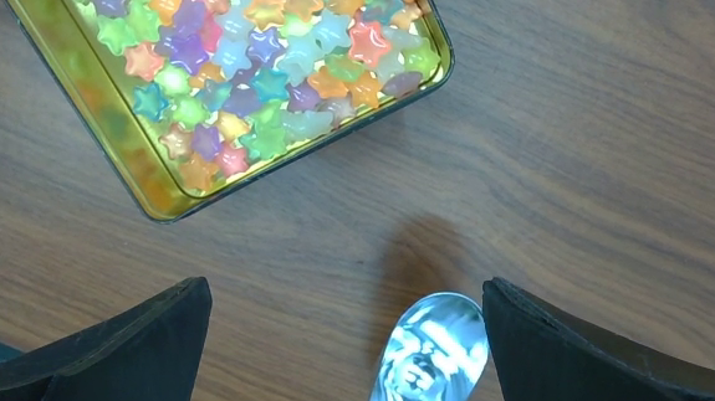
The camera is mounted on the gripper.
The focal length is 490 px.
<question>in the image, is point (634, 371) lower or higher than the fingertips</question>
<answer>lower</answer>
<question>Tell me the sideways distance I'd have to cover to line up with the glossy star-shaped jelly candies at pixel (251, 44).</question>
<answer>5 cm to the left</answer>
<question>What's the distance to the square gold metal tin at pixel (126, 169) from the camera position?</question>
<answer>approx. 24 cm</answer>
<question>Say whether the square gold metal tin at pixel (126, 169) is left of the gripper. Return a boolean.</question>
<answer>true</answer>
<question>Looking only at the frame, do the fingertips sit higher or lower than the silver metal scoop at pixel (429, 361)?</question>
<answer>higher</answer>
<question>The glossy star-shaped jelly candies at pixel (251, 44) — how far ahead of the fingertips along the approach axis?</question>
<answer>approx. 16 cm</answer>
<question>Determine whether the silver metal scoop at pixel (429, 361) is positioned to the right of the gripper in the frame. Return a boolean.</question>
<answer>true</answer>
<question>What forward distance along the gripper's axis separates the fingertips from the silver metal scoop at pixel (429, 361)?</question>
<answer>approx. 3 cm</answer>
